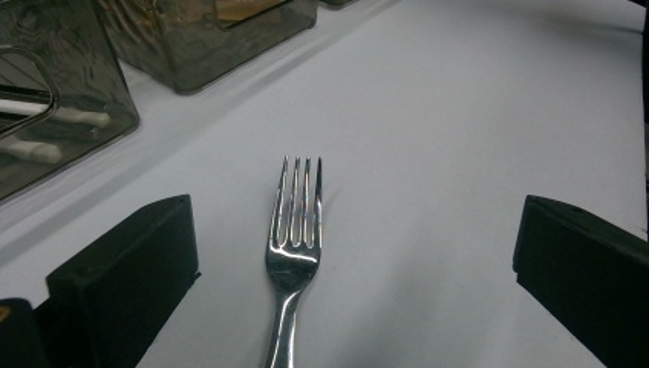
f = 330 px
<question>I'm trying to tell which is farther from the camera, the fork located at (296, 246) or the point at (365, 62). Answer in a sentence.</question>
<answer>For the fork located at (296, 246) versus the point at (365, 62), the deeper object is the point at (365, 62).</answer>
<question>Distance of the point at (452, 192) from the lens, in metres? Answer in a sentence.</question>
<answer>The point at (452, 192) appears at a camera distance of 0.185 metres.</answer>
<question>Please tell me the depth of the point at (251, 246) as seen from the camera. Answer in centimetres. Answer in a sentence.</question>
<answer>The point at (251, 246) has a depth from the camera of 15.2 centimetres.</answer>
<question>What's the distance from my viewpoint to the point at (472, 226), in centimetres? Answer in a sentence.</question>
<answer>In camera coordinates, the point at (472, 226) has a depth of 17.1 centimetres.</answer>
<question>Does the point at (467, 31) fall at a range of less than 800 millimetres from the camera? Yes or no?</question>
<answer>Yes.</answer>
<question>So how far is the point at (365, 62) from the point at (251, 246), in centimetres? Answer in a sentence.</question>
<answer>Going straight from the point at (365, 62) to the point at (251, 246) covers 18.0 centimetres.</answer>
